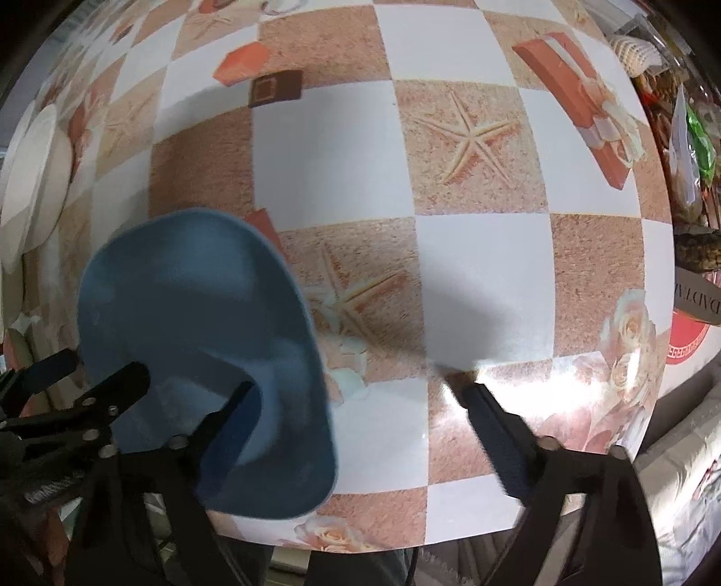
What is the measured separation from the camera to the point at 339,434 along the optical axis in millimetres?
141

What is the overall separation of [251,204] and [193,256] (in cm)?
4.2

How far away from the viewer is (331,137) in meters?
0.116

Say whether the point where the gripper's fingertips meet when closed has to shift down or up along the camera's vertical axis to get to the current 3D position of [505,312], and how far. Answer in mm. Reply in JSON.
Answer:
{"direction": "up", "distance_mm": 34}

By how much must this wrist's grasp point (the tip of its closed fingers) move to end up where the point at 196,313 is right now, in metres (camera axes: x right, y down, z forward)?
(-0.089, -0.033, 0.004)

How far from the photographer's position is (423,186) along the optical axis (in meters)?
0.119

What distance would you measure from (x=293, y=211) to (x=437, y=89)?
0.100m

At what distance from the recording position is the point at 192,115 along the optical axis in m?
0.112

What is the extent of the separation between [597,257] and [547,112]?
89 millimetres

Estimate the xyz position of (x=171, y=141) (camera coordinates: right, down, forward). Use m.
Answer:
(-0.111, -0.098, 0.116)

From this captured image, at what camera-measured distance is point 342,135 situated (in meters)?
0.115

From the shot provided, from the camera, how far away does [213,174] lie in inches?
4.74

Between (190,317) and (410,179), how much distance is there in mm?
134

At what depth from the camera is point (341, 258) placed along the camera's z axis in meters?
0.127

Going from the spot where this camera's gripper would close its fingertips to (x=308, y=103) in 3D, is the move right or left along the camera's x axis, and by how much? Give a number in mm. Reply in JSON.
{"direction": "left", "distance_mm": 27}

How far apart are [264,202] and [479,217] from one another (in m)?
0.104

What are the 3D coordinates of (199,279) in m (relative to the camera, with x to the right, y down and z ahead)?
(-0.084, -0.014, 0.130)

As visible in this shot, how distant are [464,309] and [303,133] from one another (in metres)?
0.116

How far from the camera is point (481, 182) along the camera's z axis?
117 millimetres

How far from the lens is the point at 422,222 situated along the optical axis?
0.122m

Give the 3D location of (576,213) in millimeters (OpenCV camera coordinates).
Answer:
(120, -52, 113)

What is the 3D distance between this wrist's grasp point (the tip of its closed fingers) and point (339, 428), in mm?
33
